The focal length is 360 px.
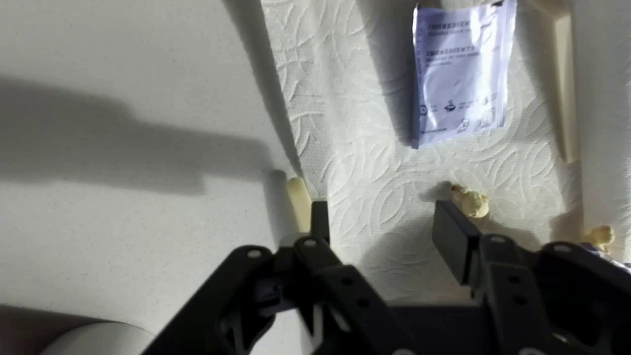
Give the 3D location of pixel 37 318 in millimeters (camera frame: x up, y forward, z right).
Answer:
(-74, 193, -149)

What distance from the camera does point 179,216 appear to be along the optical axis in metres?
0.20

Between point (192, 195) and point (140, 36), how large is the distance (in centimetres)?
8.3

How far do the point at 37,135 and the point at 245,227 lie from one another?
11.0cm

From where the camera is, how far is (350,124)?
0.20 m

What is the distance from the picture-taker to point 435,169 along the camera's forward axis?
21.9 cm

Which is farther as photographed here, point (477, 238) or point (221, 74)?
point (221, 74)

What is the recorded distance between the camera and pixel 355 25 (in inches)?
7.61

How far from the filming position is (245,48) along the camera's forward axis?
18.5 cm

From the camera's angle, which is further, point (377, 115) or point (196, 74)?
point (377, 115)

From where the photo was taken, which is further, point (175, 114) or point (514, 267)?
point (175, 114)

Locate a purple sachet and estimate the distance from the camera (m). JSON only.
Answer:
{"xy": [463, 74], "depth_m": 0.202}

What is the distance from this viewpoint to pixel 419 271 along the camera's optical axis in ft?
0.76

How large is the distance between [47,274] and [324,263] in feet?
0.54

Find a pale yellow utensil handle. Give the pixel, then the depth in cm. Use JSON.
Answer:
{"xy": [298, 202], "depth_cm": 20.4}

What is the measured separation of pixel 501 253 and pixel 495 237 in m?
0.01

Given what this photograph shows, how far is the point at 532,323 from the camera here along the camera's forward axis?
0.08m

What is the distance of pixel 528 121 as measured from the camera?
22.5cm

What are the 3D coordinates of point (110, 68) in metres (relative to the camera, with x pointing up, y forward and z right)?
(0.053, 0.175, -0.100)
